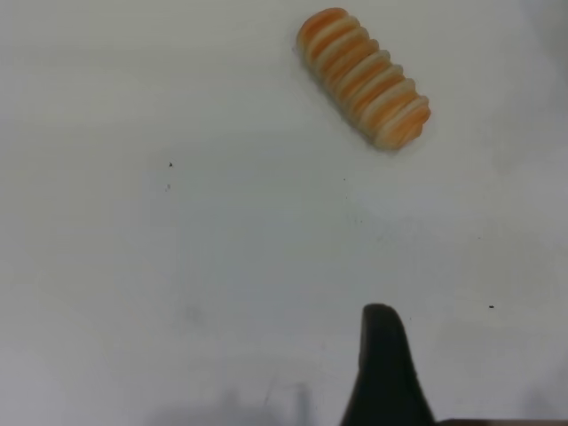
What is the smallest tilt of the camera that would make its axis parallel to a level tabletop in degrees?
~71 deg
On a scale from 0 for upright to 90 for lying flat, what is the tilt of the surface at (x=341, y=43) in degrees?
~83 deg
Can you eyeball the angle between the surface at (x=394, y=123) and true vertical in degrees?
~66 deg
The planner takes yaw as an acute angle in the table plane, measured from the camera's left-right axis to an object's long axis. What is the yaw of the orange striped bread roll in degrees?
~53 deg
